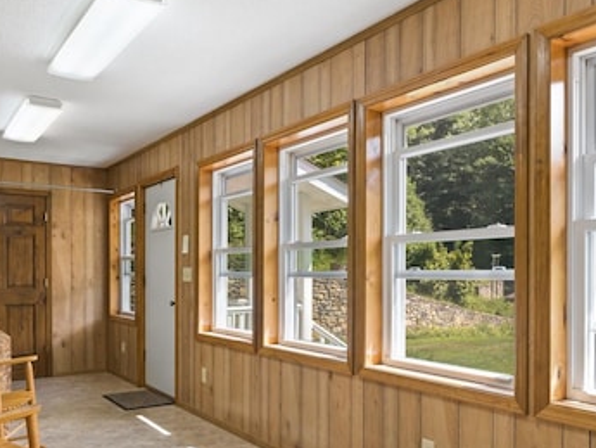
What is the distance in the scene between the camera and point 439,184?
9.21 ft

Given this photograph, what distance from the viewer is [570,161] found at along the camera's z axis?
7.06 feet

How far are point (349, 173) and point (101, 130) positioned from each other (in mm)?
2918

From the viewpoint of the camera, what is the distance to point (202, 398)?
4.57 meters

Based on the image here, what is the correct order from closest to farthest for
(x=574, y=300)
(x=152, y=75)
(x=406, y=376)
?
(x=574, y=300) < (x=406, y=376) < (x=152, y=75)

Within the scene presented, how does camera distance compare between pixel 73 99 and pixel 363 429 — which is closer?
pixel 363 429

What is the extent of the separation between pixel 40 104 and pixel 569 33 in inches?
139

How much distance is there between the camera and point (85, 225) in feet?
22.2

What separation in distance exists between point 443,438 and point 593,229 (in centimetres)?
110

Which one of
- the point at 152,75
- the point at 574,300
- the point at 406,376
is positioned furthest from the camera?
the point at 152,75

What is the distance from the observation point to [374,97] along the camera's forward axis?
2968 mm

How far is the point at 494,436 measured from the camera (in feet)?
7.38

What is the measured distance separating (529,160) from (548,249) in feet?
1.16

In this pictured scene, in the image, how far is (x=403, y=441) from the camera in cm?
268

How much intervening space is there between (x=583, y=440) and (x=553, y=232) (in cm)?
74

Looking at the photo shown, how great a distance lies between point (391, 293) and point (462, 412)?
0.75 m

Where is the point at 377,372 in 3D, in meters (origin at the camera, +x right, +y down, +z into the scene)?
(0.40, 0.74, 2.84)

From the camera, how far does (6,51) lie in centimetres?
341

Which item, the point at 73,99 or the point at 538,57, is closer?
the point at 538,57

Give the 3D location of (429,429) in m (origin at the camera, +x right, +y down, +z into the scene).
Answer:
(0.60, 0.93, 2.55)

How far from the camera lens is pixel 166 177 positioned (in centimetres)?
539

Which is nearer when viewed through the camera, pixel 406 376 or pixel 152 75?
pixel 406 376

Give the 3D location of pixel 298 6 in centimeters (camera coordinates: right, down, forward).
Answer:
(0, -100, 281)
